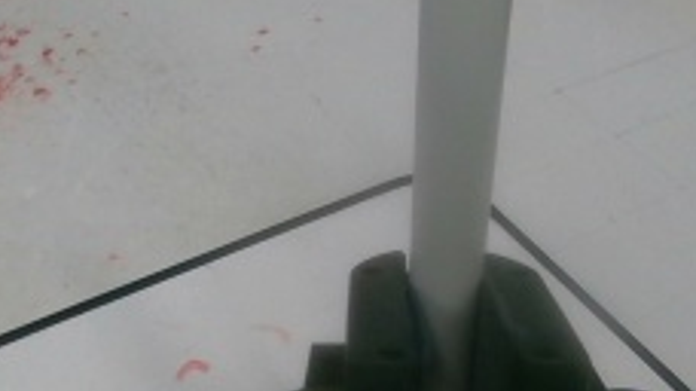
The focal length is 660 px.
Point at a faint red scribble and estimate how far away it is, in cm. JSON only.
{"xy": [193, 368], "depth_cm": 15.2}
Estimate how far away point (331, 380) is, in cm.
8.3
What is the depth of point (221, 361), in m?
0.154
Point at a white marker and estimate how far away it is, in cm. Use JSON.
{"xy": [444, 218], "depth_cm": 9.0}
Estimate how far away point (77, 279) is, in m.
0.170
